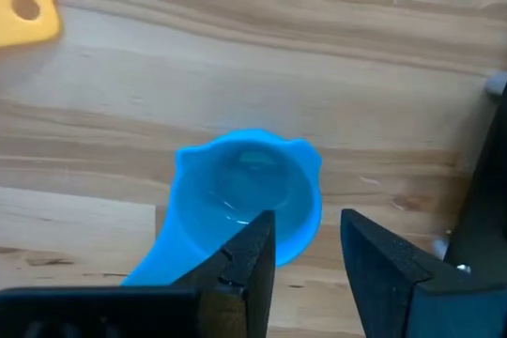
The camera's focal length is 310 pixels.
Q1. Operator question: is the yellow handle near x=14, y=22 on the right of the gripper?
A1. No

Q2. Tell me the along-axis distance from the gripper's tips to the yellow handle near x=14, y=22. I need it in cm. A rough figure will do.
A2. About 7 centimeters

Q3. If the hand keeps moving straight where it points, how far until the fingertips are level with the teal measuring cup near x=249, y=192, in cm? A rough figure will do.
A3. About 7 centimeters

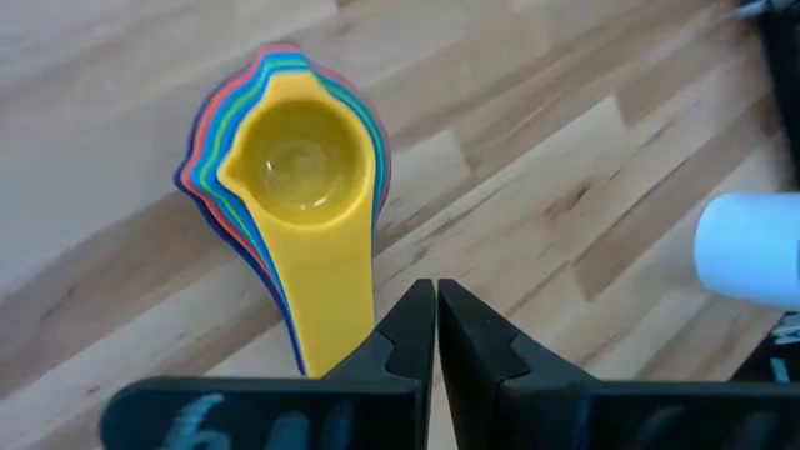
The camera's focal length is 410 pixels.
Q4. Operator question: is the measuring cups near x=290, y=175 on the right of the gripper?
A4. No

Q5. Tell me the along-axis distance from the gripper's tips to the measuring cups near x=290, y=175. I need it in cm. A rough figure will do.
A5. About 6 centimeters

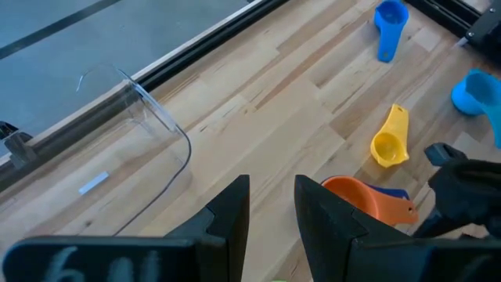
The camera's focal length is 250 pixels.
Q6. Operator question: is the yellow cup on the right of the gripper?
A6. Yes

Q7. Tell me the along-axis distance from the gripper's tips to the yellow cup. I need it in cm. A rough figure will do.
A7. About 28 centimeters

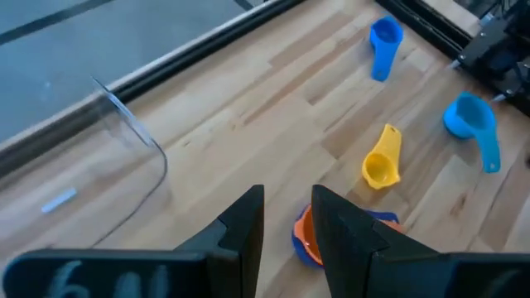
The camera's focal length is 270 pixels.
Q8. Operator question: is the basket near x=146, y=142 on the right of the gripper?
A8. No

Q9. Tell me the along-axis distance from the gripper's tips to the basket near x=146, y=142. I need it in cm. A rough figure will do.
A9. About 26 centimeters

